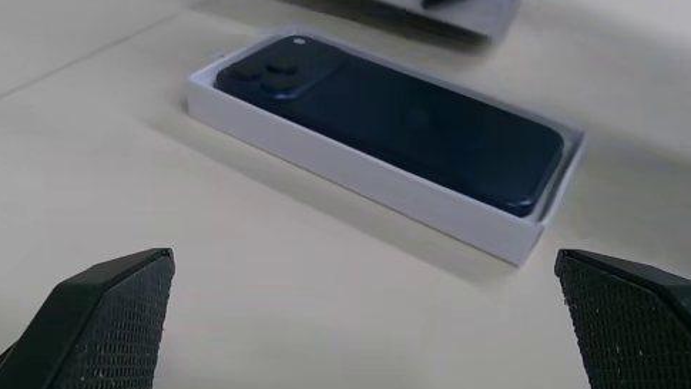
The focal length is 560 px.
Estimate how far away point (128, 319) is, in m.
0.081
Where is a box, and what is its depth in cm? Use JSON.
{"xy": [509, 237], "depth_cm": 22.0}
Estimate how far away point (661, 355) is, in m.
0.072
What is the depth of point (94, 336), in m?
0.070
